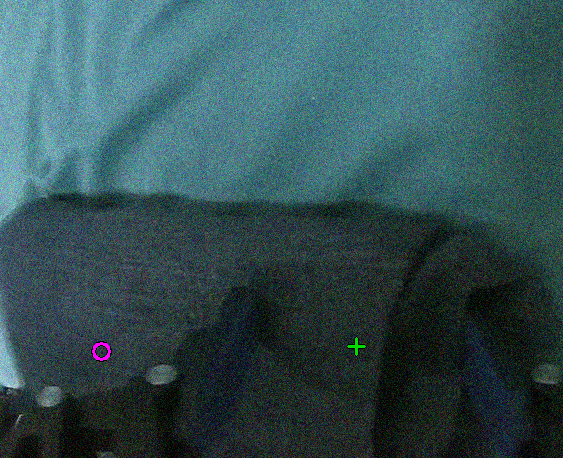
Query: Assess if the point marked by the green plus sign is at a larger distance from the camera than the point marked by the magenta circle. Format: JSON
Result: {"estimate": false}
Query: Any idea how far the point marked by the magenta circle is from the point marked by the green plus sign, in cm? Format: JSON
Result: {"estimate_cm": 9.3}
